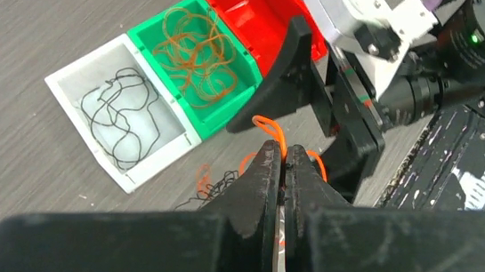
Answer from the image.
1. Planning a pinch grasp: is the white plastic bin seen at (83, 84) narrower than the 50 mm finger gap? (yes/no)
no
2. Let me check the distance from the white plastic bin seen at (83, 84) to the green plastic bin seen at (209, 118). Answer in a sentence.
The straight-line distance between the white plastic bin seen at (83, 84) and the green plastic bin seen at (209, 118) is 188 mm.
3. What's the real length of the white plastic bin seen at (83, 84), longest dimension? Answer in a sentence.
End to end, the white plastic bin seen at (83, 84) spans about 186 mm.
